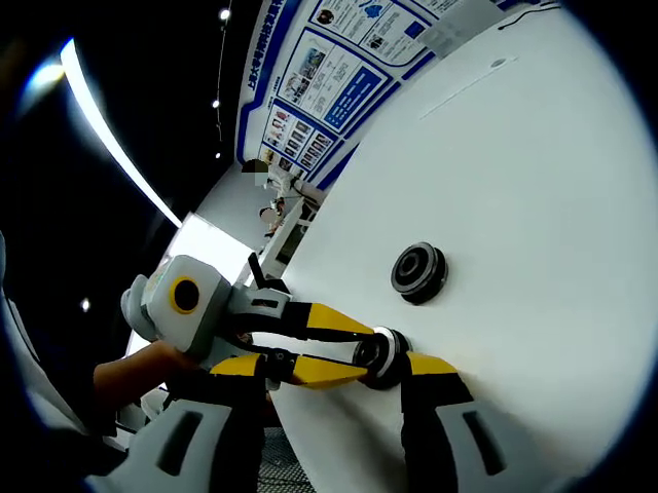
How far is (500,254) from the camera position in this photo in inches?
4.05

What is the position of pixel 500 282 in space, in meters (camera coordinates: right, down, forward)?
(0.094, 0.016, 0.095)

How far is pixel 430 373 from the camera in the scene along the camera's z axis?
76 millimetres

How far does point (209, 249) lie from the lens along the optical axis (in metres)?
3.66

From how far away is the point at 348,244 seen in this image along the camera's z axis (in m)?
0.33

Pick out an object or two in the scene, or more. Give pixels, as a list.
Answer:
- rubber ring (386,355)

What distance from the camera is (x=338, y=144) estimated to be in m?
2.66

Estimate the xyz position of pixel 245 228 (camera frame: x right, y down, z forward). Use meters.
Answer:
(-1.719, -0.509, 3.986)

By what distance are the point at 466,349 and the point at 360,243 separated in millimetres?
215

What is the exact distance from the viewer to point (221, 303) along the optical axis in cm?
14.2

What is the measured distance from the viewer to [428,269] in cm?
13.1

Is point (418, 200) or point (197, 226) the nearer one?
point (418, 200)

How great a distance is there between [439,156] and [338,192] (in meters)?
0.43

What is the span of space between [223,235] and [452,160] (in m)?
4.26

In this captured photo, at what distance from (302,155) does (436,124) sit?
321.2 cm

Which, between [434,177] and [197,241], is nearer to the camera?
[434,177]

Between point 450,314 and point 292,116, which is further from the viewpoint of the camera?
point 292,116

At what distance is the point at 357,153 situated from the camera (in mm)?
759
